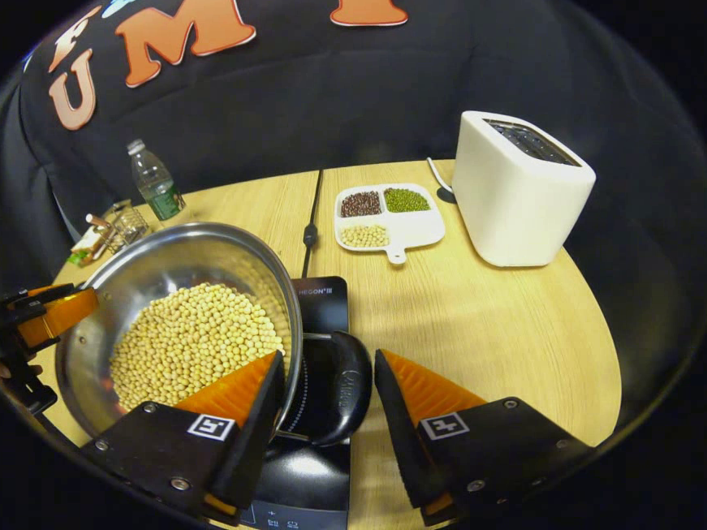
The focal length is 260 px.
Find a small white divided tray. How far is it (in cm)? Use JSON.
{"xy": [415, 228], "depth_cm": 37.5}
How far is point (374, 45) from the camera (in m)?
0.402
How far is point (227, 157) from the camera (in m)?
0.623
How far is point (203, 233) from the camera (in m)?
0.227
